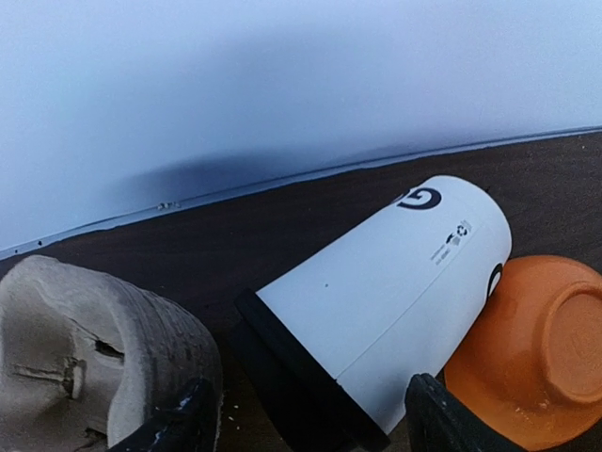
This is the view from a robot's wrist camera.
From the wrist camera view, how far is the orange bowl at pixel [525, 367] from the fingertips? 3.6 inches.
